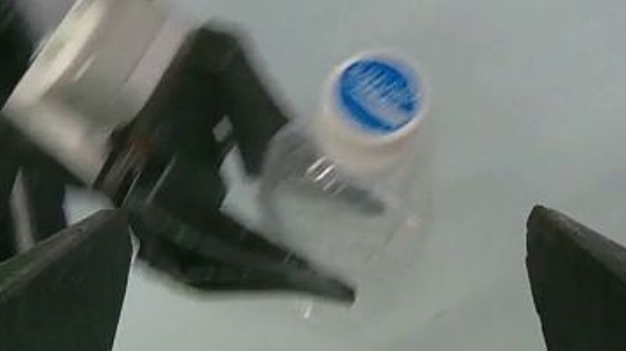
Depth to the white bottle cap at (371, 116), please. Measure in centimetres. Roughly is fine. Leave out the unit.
19
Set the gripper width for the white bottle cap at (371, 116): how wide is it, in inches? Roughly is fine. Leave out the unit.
1
